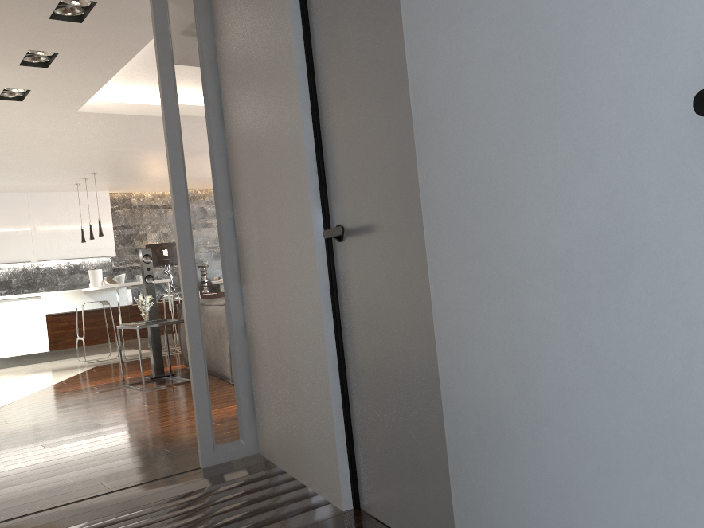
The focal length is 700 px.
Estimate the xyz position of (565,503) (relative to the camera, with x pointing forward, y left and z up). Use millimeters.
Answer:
(1041, -325, -368)

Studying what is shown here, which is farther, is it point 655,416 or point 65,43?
point 65,43

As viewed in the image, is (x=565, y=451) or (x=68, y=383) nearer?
(x=565, y=451)

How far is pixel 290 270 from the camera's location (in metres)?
2.75

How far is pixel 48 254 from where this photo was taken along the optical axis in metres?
11.0

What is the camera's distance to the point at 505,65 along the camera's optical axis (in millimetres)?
1084

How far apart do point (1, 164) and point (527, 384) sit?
883cm

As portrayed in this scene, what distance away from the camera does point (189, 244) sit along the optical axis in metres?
3.36

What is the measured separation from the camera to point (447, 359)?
1329mm

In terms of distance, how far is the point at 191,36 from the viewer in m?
3.45

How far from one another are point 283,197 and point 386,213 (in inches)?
30.8

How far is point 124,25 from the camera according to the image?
14.9 feet

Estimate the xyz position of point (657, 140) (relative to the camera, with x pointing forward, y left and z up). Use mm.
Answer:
(818, -371, 151)

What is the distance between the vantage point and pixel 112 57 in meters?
5.15

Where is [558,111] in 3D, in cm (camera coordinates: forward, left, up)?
(98, -30, 22)

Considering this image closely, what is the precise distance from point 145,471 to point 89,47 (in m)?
2.94

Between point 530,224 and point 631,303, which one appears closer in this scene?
point 631,303

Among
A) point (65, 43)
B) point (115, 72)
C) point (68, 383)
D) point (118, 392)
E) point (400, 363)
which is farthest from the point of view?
point (68, 383)

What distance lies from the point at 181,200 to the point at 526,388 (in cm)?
254

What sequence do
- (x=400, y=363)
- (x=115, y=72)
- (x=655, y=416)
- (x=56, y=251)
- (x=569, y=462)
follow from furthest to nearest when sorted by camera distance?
(x=56, y=251) → (x=115, y=72) → (x=400, y=363) → (x=569, y=462) → (x=655, y=416)

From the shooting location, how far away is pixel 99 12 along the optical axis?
4327mm

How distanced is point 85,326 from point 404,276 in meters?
9.83

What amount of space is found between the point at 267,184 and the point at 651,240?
2212mm
